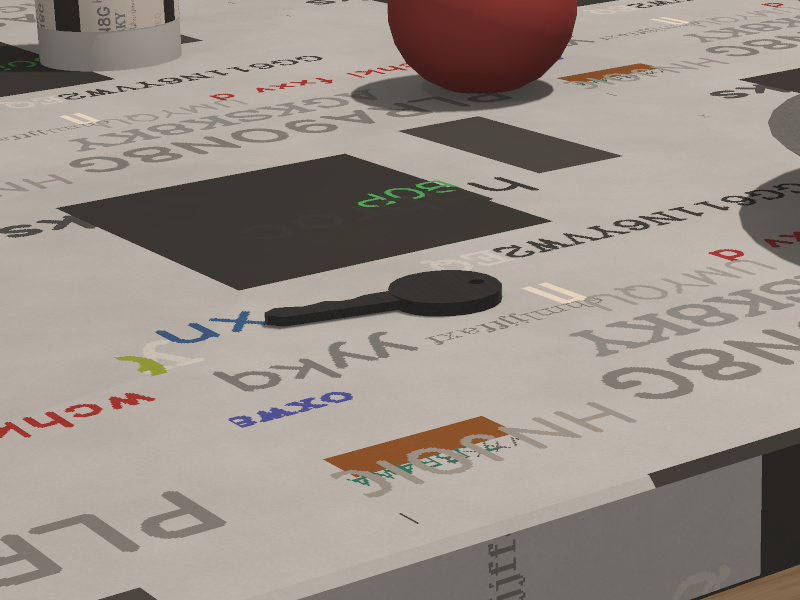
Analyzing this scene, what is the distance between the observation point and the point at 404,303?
0.524 metres

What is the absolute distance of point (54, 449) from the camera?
44.6 cm

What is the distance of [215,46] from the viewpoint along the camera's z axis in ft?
2.838

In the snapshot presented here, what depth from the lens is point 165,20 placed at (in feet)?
2.731

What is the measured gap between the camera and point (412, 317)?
0.521m

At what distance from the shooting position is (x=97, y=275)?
564 mm

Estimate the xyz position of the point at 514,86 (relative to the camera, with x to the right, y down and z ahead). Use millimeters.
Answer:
(39, -73, 751)

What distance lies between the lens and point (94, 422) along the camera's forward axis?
460mm

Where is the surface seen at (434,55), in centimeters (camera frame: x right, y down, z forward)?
(1.2, -8.2, 73.7)

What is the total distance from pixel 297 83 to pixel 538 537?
0.408m

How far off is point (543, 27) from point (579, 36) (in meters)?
0.127

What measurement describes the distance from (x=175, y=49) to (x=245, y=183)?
8.02 inches

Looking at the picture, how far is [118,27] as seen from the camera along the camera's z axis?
82.1 cm

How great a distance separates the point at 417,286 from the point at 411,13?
223 mm

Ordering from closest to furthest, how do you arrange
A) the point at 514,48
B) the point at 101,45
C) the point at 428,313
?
the point at 428,313
the point at 514,48
the point at 101,45

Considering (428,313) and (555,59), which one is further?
(555,59)

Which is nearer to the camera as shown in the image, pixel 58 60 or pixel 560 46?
pixel 560 46

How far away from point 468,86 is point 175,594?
39.4 cm

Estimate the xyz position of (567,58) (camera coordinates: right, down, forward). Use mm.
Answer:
(63, -90, 817)

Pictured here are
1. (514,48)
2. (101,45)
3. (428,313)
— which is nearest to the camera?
(428,313)

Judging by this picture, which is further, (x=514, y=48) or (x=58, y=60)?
(x=58, y=60)

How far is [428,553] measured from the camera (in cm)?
39.3

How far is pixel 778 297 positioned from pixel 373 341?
0.328 ft
